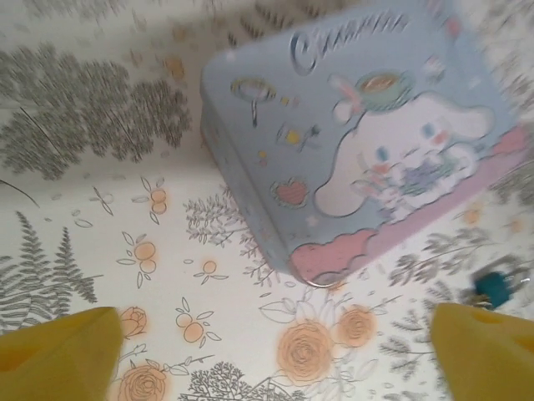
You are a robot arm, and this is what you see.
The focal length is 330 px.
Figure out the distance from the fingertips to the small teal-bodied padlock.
246 millimeters.

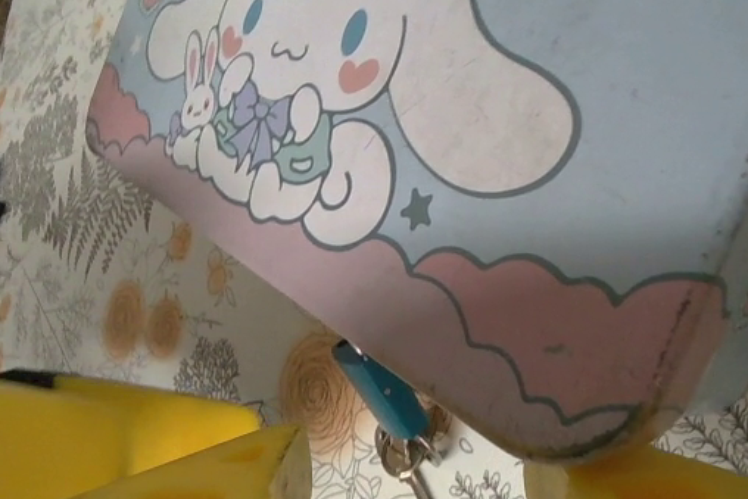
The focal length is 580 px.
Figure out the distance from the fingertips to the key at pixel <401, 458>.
74 millimeters.

